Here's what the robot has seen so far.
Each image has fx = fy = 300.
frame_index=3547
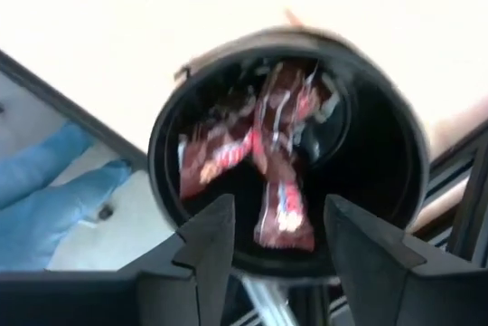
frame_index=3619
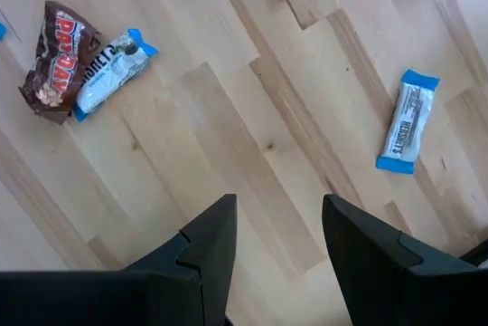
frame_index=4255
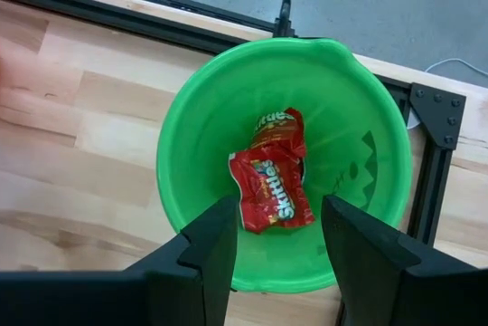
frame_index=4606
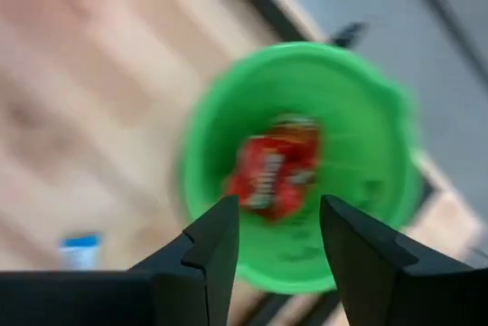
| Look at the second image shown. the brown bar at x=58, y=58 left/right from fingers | Left 16.4 cm |
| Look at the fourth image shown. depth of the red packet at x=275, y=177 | 26.6 cm |
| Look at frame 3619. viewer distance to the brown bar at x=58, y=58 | 22.1 cm |
